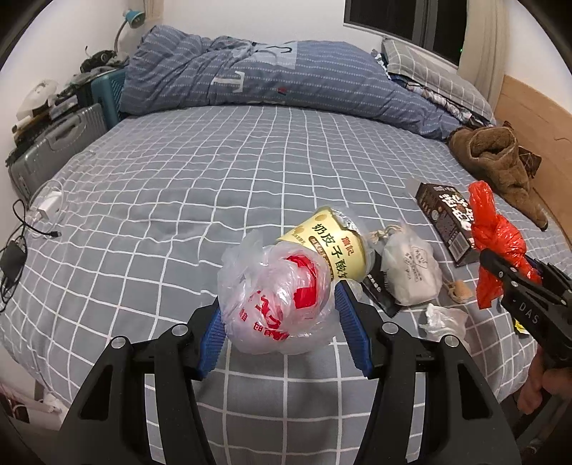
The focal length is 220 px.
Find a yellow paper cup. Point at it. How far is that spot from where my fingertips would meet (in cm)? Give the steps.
Where the fingertips would meet: at (283, 292), depth: about 13.1 cm
Yellow paper cup: at (340, 244), depth: about 18.1 cm
Forward = object depth - fingertip depth = 18.1 - 13.1 = 5.0 cm
Right of the fingertips: about 4.8 cm
Down from the fingertips: about -2.7 cm
Straight-line distance = sqrt(forward^2 + right^2 + down^2) = sqrt(5.0^2 + 4.8^2 + (-2.7)^2) = 7.4 cm
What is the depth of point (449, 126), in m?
0.674
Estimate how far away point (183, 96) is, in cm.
65.6
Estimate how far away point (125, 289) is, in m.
0.191
